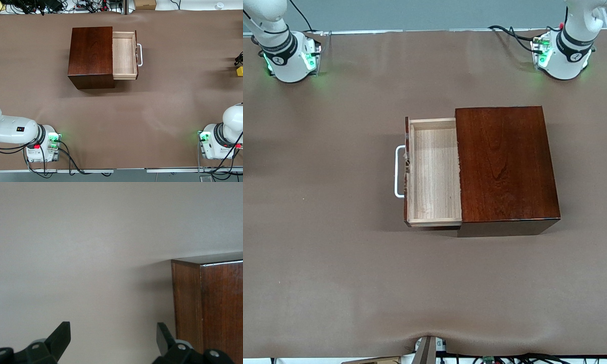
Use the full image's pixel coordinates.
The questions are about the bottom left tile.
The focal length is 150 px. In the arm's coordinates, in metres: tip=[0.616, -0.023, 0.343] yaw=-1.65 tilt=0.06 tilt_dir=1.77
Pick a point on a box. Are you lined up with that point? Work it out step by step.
Box: at (206, 303)
Spot straight below the gripper: (126, 281)
Error right in the picture ≈ 0.170 m
Error up in the picture ≈ -0.013 m
Picture right, in the arm's axes = (cos(yaw), sin(yaw)) = (cos(-1.65), sin(-1.65)) = (-0.079, -0.997)
Picture up, in the arm's axes = (-sin(yaw), cos(yaw)) = (0.997, -0.079)
Move = error right × picture right + error up × picture up = 0.170 × (-0.079, -0.997) + (-0.013) × (0.997, -0.079) = (-0.026, -0.168) m
New position = tip + move = (0.616, -0.023) + (-0.026, -0.168) = (0.590, -0.191) m
Distance to move = √((-0.026)² + (-0.168)²) = 0.170 m
Lined up (within 0.02 m)? 0.170 ≥ 0.02, so no
